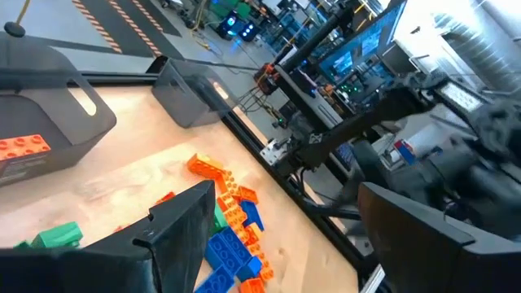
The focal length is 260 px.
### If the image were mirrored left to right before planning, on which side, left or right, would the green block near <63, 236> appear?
right

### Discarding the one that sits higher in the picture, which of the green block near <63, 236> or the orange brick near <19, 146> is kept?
the green block

